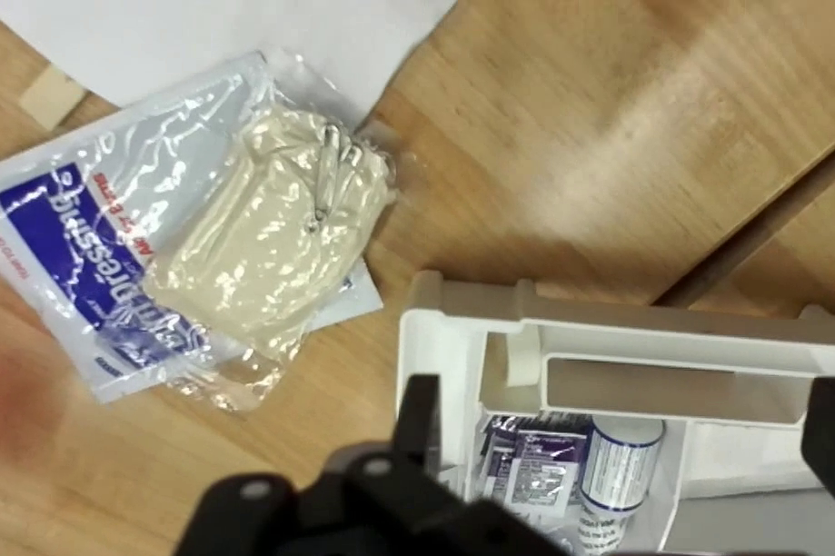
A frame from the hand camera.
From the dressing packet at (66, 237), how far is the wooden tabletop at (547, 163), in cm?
My estimate is 18.6 centimetres.

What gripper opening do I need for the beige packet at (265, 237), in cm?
Somewhere near 5.5 centimetres.

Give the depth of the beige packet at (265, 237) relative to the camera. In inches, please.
The beige packet at (265, 237) sits about 9.7 inches away.

